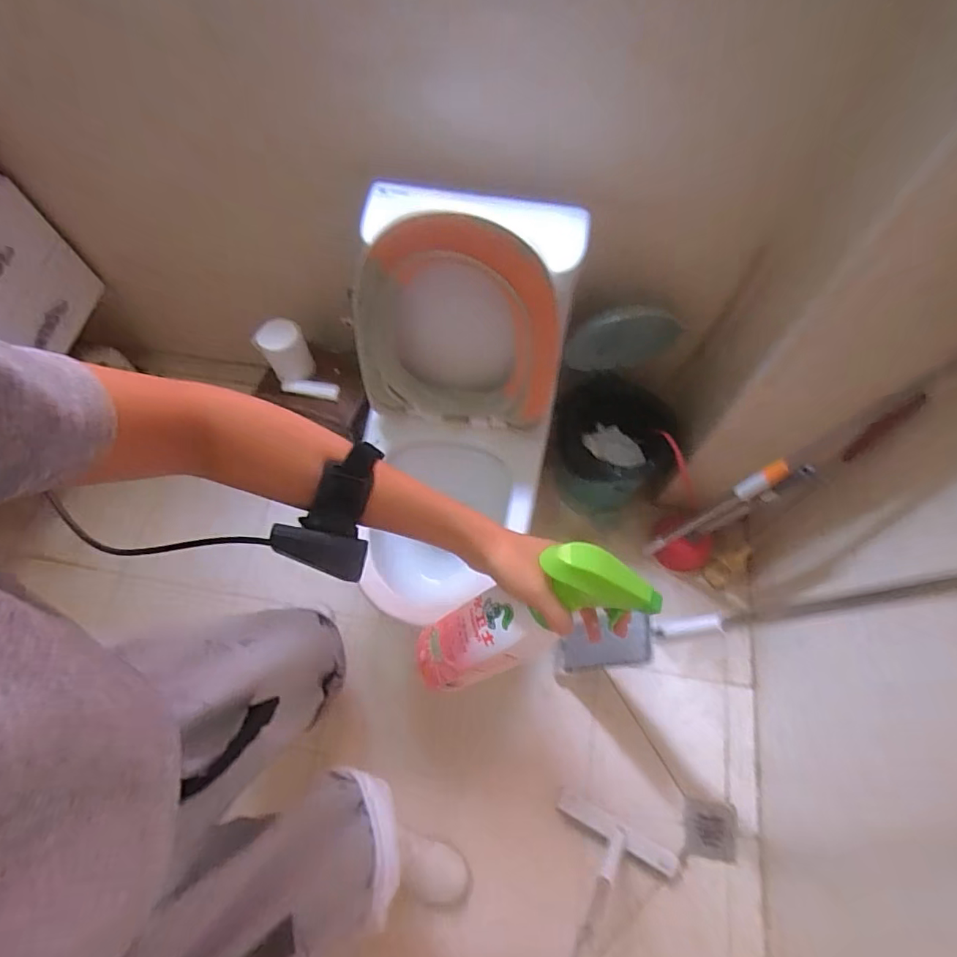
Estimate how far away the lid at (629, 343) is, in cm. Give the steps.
Opposite edges: (564, 346), (681, 331)
Real span ≈ 24.8 cm
Span in the image = √((681 − 564)² + (346 − 331)²) = 118 px
Focal length ≈ 520 px
Depth = focal length × real span ÷ span in the image = 520 × 24.8 ÷ 118 = 109.3 cm
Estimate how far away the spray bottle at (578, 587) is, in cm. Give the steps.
Opposite edges: (419, 671), (650, 584)
Real span ≈ 21.1 cm
Span in the image = √((650 − 419)² + (671 − 584)²) = 247 px
Depth = focal length × real span ÷ span in the image = 520 × 21.1 ÷ 247 = 44.4 cm
